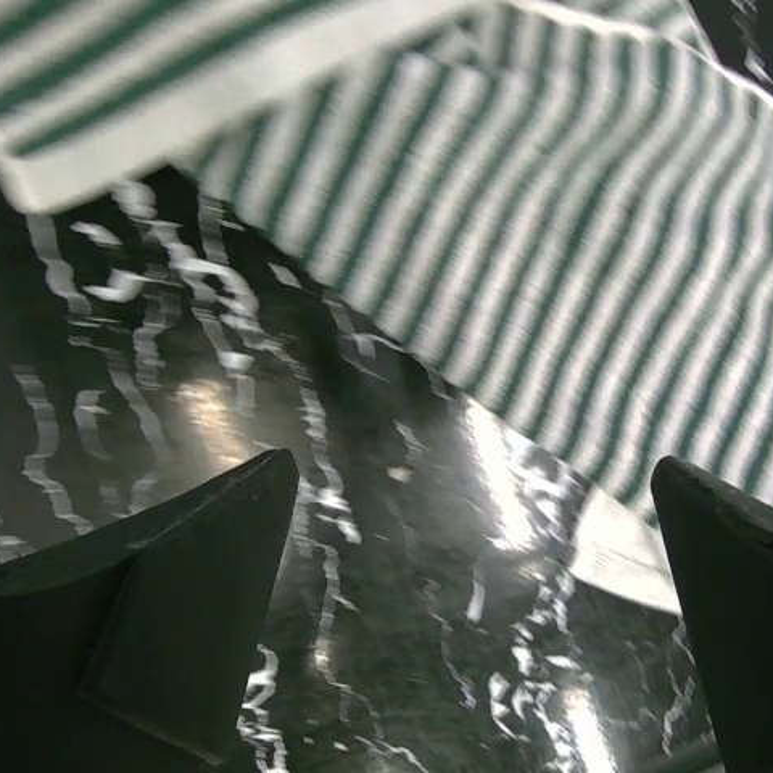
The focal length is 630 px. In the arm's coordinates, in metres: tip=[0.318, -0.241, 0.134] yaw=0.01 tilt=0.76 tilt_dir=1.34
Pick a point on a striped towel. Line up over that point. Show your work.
Striped towel: at (582, 218)
Where the gripper would land: (413, 398)
Error right in the picture ≈ 0.073 m
Error up in the picture ≈ 0.077 m
Picture right, in the arm's axes = (cos(yaw), sin(yaw)) = (cos(0.01), sin(0.01)) = (1.000, 0.010)
Picture up, in the arm's axes = (-sin(yaw), cos(yaw)) = (-0.010, 1.000)
Move = error right · picture right + error up · picture up = 0.073 · (1.000, 0.010) + 0.077 · (-0.010, 1.000) = (0.072, 0.078) m
New position = tip + move = (0.318, -0.241) + (0.072, 0.078) = (0.390, -0.163) m
Distance to move = √(0.072² + 0.078²) = 0.106 m
Already lined up (within 0.02 m)? 0.106 ≥ 0.02, so no
